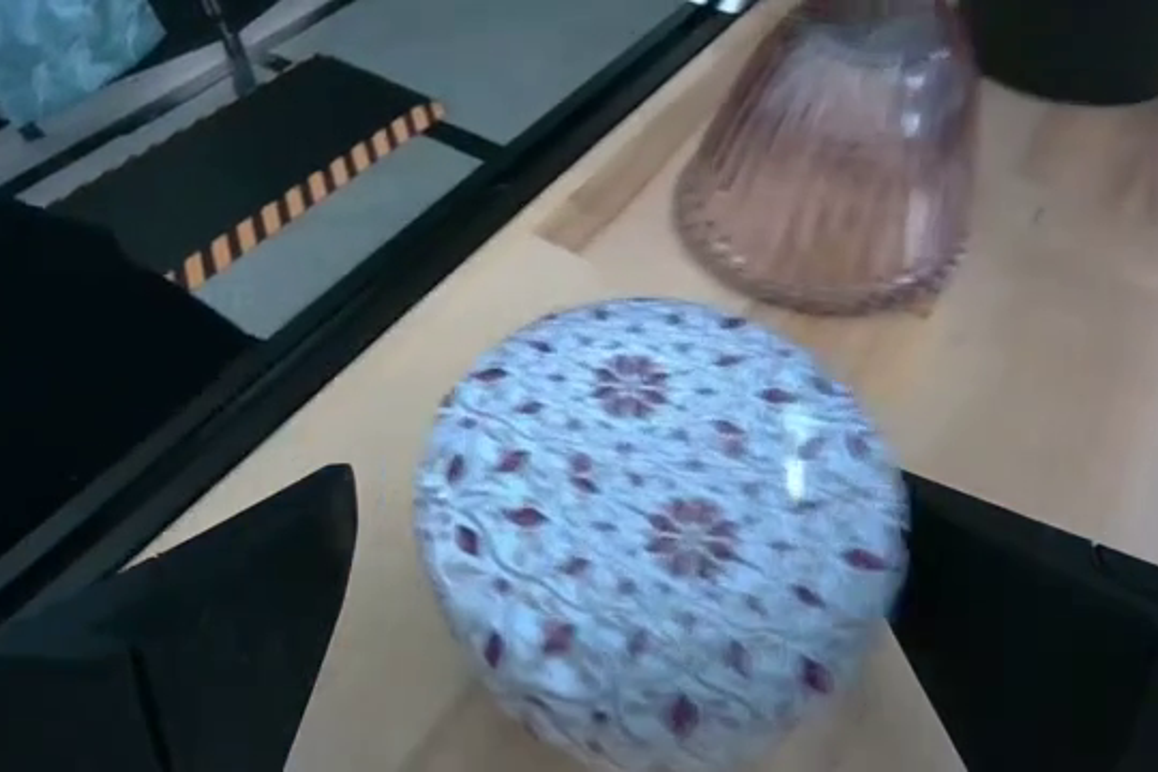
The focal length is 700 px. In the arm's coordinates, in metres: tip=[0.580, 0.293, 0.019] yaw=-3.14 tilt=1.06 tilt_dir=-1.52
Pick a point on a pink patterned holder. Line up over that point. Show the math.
Pink patterned holder: pixel (659, 494)
Going straight down, the gripper lands at: (623, 503)
Error right in the image ≈ 0.004 m
Error up in the image ≈ -0.012 m
Image right, in the arm's axes = (cos(yaw), sin(yaw)) = (cos(-3.14), sin(-3.14)) = (-1.000, -0.002)
Image up, in the arm's axes = (-sin(yaw), cos(yaw)) = (0.002, -1.000)
Move = error right × image right + error up × image up = 0.004 × (-1.000, -0.002) + (-0.012) × (0.002, -1.000) = (-0.004, 0.012) m
Target = tip + move = (0.580, 0.293) + (-0.004, 0.012) = (0.576, 0.305) m
Length of the move = √((-0.004)² + 0.012²) = 0.013 m
Lined up to begin with (within 0.02 m)? 0.013 < 0.02, so yes
